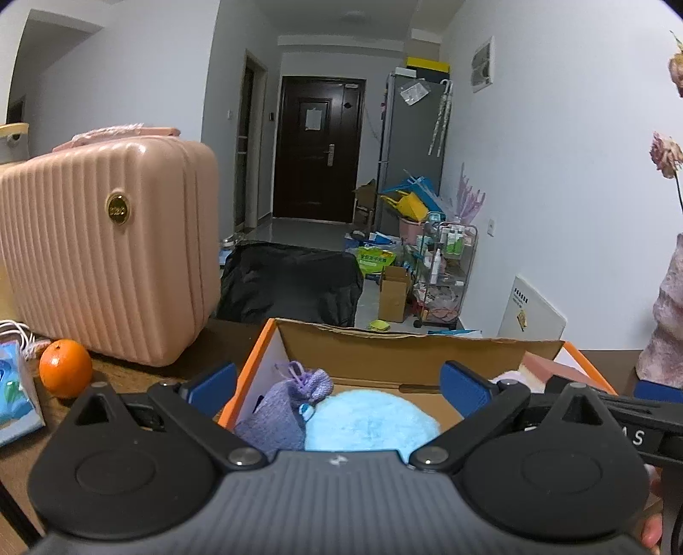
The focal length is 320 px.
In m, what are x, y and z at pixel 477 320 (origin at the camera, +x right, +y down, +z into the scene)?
(0.748, 0.191, 1.626)

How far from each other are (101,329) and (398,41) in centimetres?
450.1

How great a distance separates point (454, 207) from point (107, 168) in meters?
2.256

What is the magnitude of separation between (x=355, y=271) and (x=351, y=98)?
376.9cm

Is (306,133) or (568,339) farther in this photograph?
(306,133)

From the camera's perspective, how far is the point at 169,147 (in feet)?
0.750

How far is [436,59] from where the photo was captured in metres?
2.628

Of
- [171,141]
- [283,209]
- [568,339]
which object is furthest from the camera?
[283,209]

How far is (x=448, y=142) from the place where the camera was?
2.392 metres

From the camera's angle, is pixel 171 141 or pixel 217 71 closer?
pixel 171 141

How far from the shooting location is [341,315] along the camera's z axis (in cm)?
104.4

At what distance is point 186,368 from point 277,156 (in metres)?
4.404

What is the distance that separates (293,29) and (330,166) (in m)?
2.051

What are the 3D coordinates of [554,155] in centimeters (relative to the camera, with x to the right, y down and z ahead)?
(82.2, -49.9, 94.7)

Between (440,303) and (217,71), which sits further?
(217,71)

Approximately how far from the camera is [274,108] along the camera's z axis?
149.83 inches

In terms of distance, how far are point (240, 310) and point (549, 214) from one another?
120.9 centimetres

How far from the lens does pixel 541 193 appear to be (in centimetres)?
106.4

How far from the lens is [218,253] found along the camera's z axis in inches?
14.29

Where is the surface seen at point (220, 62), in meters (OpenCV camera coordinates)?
(-0.996, -1.870, 2.060)

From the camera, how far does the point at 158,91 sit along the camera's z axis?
1.934m

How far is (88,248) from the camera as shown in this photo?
22.9cm

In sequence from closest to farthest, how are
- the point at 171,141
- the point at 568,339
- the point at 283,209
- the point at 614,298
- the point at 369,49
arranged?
the point at 171,141 < the point at 614,298 < the point at 568,339 < the point at 369,49 < the point at 283,209
